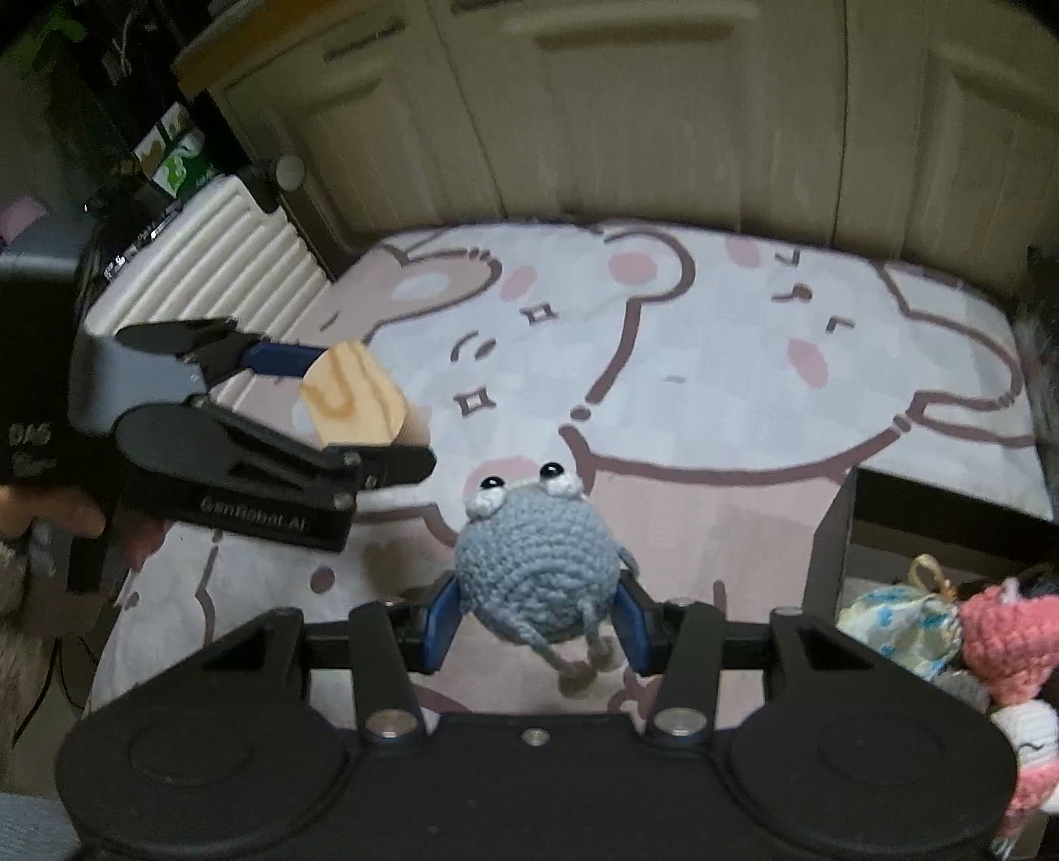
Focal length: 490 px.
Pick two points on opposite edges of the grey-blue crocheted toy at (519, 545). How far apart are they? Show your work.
True span ≈ 4.6 cm
Opposite edges: (467, 504), (608, 615)
Span in pixels = √((608 - 467)² + (615 - 504)²) = 179 px
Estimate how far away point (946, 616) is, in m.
0.16
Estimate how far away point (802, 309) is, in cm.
33.9
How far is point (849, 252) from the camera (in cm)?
36.9
